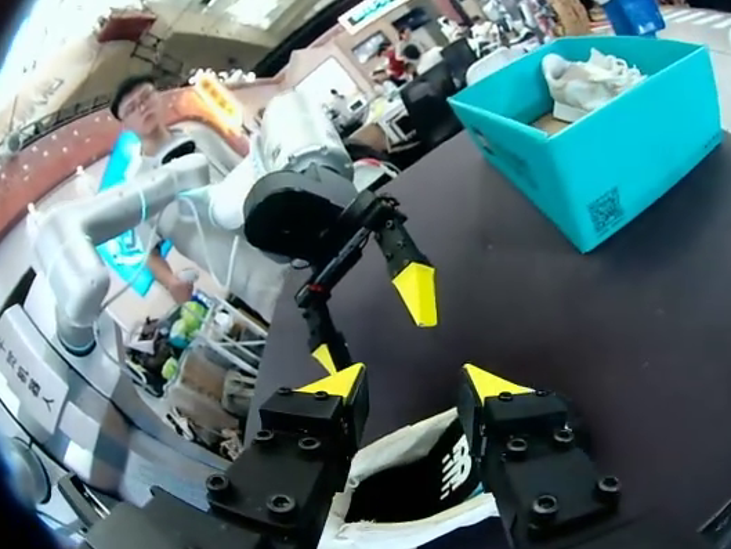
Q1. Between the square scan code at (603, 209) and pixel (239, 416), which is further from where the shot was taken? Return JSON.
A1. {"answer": "pixel (239, 416)"}

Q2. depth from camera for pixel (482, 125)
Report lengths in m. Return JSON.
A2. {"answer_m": 0.339}

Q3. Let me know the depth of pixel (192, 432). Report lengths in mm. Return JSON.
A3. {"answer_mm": 1797}

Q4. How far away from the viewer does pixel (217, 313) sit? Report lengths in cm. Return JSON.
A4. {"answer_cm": 204.0}

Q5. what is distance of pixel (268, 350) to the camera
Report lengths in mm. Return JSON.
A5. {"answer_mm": 646}

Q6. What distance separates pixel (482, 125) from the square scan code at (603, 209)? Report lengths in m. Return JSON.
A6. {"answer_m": 0.210}

